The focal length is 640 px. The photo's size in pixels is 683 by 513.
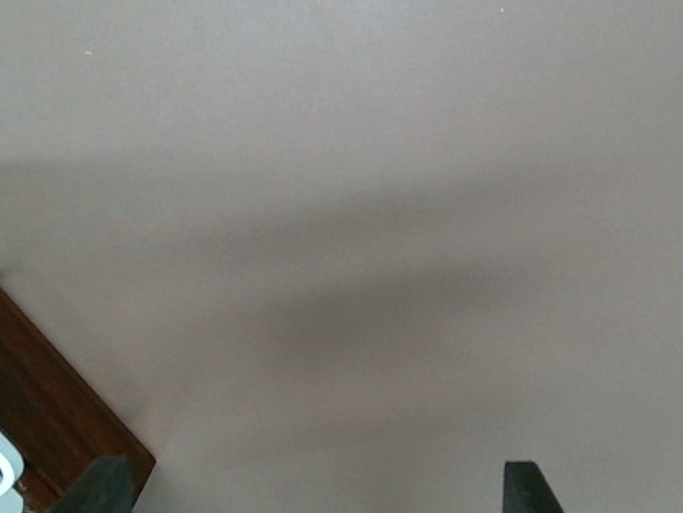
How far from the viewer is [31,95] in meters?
0.52

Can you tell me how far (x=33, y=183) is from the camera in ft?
1.78

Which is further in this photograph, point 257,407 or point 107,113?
point 257,407

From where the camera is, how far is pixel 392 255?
557 millimetres

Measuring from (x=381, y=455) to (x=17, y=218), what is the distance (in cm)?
39.7

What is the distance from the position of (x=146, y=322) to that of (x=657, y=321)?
465 mm

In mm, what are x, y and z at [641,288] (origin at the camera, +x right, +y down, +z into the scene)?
(269, 28, 560)

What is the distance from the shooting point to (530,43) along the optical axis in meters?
0.50

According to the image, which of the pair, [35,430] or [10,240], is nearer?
[35,430]

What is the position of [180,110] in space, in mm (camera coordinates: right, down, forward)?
(-132, -121, 522)

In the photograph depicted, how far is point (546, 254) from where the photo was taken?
1.813 feet

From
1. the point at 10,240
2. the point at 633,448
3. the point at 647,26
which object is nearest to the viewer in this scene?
the point at 647,26

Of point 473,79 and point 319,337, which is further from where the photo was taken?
point 319,337

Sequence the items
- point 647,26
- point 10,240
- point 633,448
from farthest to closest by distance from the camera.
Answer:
point 633,448 → point 10,240 → point 647,26

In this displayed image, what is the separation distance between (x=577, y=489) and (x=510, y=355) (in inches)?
6.52

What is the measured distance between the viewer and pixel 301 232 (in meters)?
0.55

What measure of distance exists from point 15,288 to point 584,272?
507 millimetres

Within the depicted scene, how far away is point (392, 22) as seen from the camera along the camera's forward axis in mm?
496

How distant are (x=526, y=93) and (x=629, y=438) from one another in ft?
1.14

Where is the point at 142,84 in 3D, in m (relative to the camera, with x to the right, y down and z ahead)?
(-0.162, -0.141, 0.516)

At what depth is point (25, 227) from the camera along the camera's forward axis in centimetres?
55.6

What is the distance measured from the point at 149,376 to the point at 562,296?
1.268ft

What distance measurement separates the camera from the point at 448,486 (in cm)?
62.9
